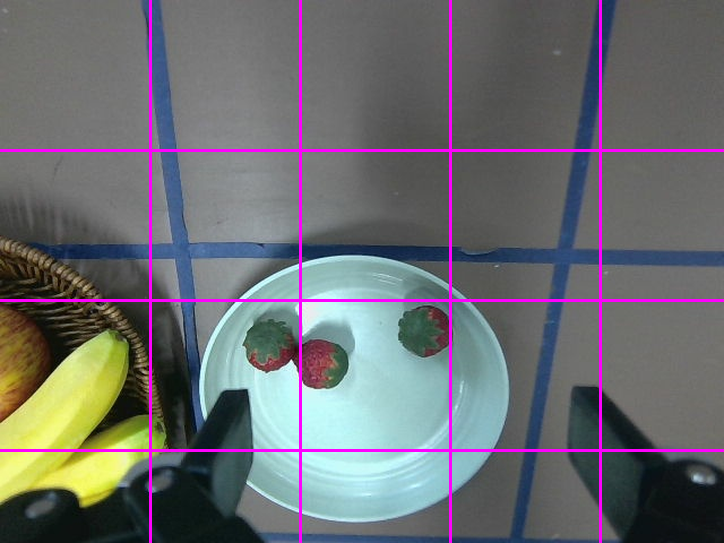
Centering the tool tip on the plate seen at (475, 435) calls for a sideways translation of 55mm to the right.
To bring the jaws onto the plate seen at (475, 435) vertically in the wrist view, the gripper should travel 111mm down.
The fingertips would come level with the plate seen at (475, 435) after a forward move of 178mm.
